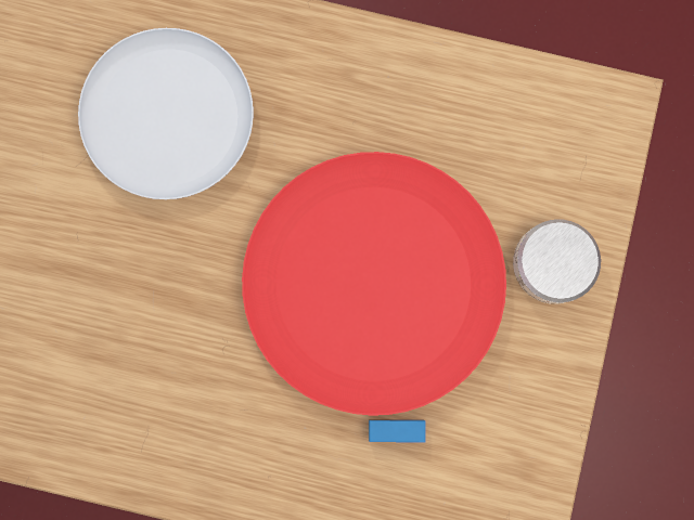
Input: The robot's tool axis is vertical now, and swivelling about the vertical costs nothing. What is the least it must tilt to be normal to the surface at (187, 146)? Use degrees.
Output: 0 deg
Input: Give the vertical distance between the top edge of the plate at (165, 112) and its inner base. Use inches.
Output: 0.7 inches
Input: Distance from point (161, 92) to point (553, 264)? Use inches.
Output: 17.5 inches
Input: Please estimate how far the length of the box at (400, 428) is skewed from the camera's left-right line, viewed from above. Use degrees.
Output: 1 deg
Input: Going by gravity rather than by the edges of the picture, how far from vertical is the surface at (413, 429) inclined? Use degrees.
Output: 90 deg
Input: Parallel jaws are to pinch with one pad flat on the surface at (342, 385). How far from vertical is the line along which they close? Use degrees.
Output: 24 deg
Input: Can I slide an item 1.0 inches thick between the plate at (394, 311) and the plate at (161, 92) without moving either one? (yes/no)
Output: Yes
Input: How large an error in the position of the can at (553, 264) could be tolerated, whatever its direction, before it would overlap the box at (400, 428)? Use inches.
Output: 6.6 inches
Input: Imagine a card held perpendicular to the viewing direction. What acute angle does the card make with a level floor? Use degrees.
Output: 5 deg
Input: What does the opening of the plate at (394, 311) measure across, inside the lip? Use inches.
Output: 10.5 inches
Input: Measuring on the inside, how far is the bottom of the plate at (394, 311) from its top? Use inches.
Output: 0.7 inches
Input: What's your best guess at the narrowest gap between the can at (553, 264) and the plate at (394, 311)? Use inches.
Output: 0.4 inches
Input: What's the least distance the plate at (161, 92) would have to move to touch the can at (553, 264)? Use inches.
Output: 11.7 inches
